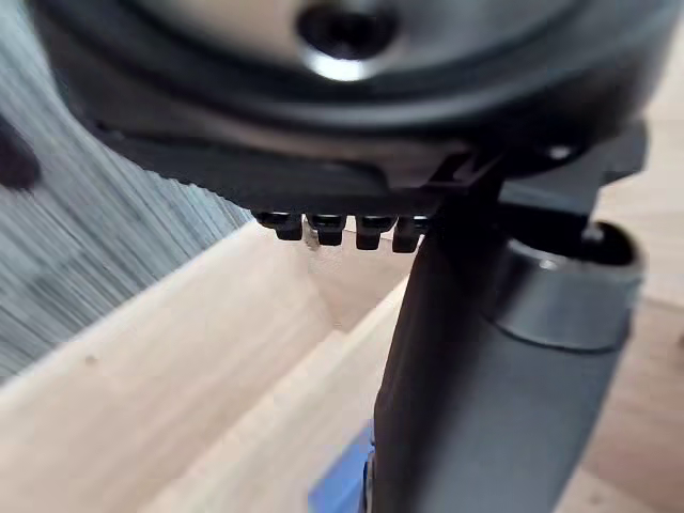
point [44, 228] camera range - 45.7 centimeters
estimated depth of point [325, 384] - 29.2 centimeters
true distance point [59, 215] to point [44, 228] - 2.7 centimeters
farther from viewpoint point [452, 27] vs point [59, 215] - point [59, 215]
